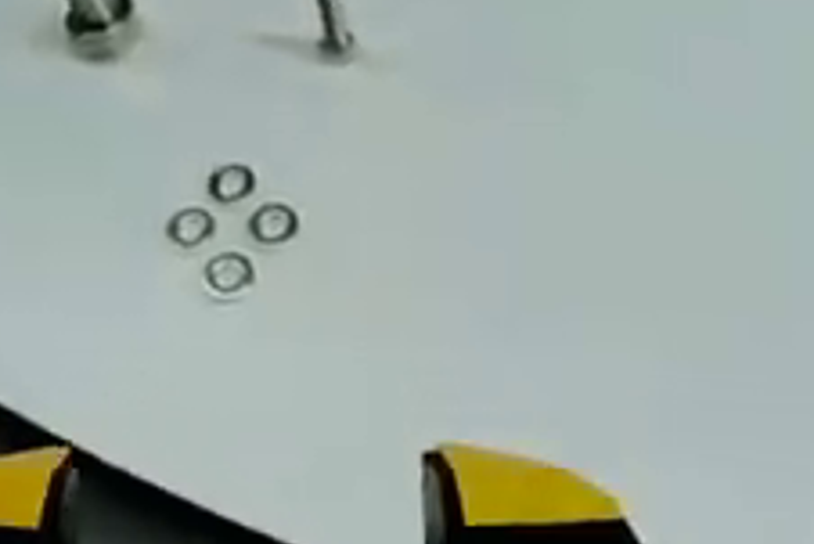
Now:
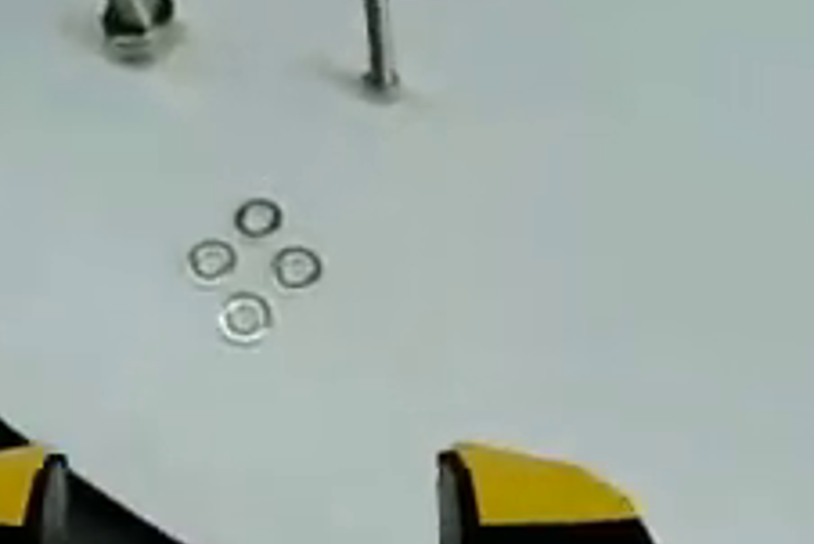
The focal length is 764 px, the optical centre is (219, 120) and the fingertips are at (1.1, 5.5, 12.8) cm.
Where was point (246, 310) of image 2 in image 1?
[228, 269]
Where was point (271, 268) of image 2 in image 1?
[249, 227]
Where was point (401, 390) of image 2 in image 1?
[384, 334]
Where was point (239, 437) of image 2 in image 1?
[233, 392]
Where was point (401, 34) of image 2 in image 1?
out of view
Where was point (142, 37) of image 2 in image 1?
[104, 33]
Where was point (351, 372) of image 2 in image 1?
[335, 317]
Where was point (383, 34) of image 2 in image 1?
out of view
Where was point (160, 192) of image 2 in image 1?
[132, 174]
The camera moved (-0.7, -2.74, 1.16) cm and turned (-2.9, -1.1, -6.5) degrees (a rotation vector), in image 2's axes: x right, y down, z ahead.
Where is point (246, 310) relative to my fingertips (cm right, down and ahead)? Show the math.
In image 1: (228, 269)
Lens distortion: small
With the camera's turn undone = (228, 269) rotated by (2.9, 1.1, 6.5) degrees = (228, 230)
Shift in y = 230 - 310 = -80 px
Pixels from centre = 230 - 120 = 110 px
Depth = (focal length × move down - pixels from centre × move ahead) / shift = (764 × (-2.74) - 110 × 1.16) / (-80) = (-2093.36 - 127.6) / (-80) = -2220.96 / (-80) = 27.8 cm
Right of the camera ≈ 1.0 cm
Down from the camera ≈ 7.1 cm
From the fingertips = (right, down, depth) - fingertips = (1.0, 7.1, 27.8) - (1.1, 5.5, 12.8) = (-0.1, 1.6, 15.0) cm
Is that point where the fingertips would close? no
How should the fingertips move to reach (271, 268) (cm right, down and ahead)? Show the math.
In image 1: (249, 227)
Lens distortion: small
With the camera's turn undone = (249, 227) rotated by (2.9, 1.1, 6.5) degrees = (253, 191)
Shift in y = 191 - 268 = -77 px
Pixels from centre = 191 - 120 = 71 px
Depth = (focal length × move down - pixels from centre × move ahead) / shift = (764 × (-2.74) - 71 × 1.16) / (-77) = (-2093.36 - 82.36) / (-77) = -2175.72 / (-77) = 28.3 cm
Right of the camera ≈ 2.0 cm
Down from the camera ≈ 5.6 cm
From the fingertips = (right, down, depth) - fingertips = (2.0, 5.6, 28.3) - (1.1, 5.5, 12.8) = (0.9, 0.1, 15.5) cm
Is that point where the fingertips would close? no
